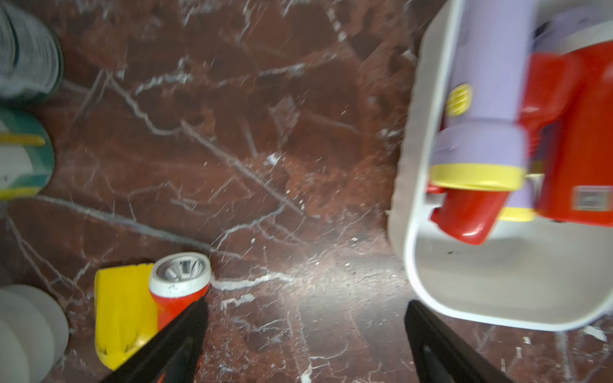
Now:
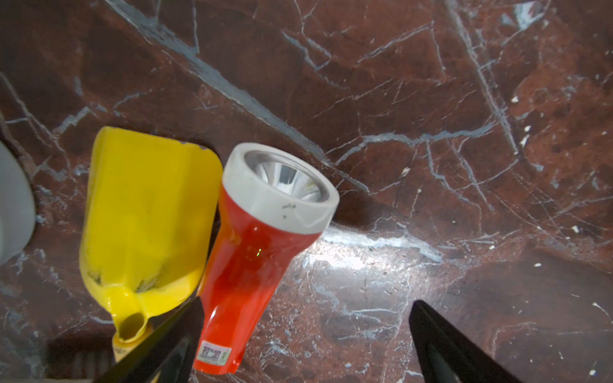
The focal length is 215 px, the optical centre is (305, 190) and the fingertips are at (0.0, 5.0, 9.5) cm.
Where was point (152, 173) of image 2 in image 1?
[124, 286]
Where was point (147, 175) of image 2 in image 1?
[122, 287]
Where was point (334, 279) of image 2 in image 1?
[241, 311]
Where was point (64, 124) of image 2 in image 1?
[78, 274]
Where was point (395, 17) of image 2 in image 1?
[219, 178]
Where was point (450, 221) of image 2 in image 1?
[288, 257]
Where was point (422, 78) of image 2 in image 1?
[241, 197]
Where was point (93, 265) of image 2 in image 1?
[101, 345]
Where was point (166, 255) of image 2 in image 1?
[137, 326]
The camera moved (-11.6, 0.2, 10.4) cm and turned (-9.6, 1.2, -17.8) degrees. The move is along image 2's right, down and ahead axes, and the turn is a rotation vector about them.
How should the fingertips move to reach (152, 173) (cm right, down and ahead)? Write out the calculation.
Same point in image 1: (124, 286)
Lens distortion: small
Corrected for the turn = (124, 286) rotated by (9.6, -1.2, 17.8) degrees = (108, 189)
Disparity in x = 108 - 152 = -44 px
Pixels from centre = 108 - 305 = -197 px
Depth = (focal length * move right - pixels from centre * move ahead) / disparity = (215 * (-11.6) - (-197) * 10.4) / (-44) = (-2494 - (-2048.8)) / (-44) = -445.2 / (-44) = 10.1 cm
Right of the camera = (x - centre x) * depth / focal length = (152 - 305) * 10.1 / 215 = -7.2 cm
Down from the camera = (y - centre y) * depth / focal length = (173 - 190) * 10.1 / 215 = -0.8 cm
From the fingertips = (right, down, depth) - fingertips = (-7.2, -0.8, 10.1) - (0.0, 5.0, 9.5) = (-7.2, -5.8, 0.6) cm
Between the fingers? no
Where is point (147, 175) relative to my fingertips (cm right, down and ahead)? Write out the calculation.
Same point in image 1: (122, 287)
Lens distortion: small
Corrected for the turn = (122, 287) rotated by (9.6, -1.2, 17.8) degrees = (106, 190)
Disparity in x = 106 - 147 = -41 px
Pixels from centre = 106 - 305 = -199 px
Depth = (focal length * move right - pixels from centre * move ahead) / disparity = (215 * (-11.6) - (-199) * 10.4) / (-41) = (-2494 - (-2069.6)) / (-41) = -424.4 / (-41) = 10.4 cm
Right of the camera = (x - centre x) * depth / focal length = (147 - 305) * 10.4 / 215 = -7.6 cm
Down from the camera = (y - centre y) * depth / focal length = (175 - 190) * 10.4 / 215 = -0.7 cm
From the fingertips = (right, down, depth) - fingertips = (-7.6, -0.7, 10.4) - (0.0, 5.0, 9.5) = (-7.6, -5.7, 0.9) cm
Between the fingers? no
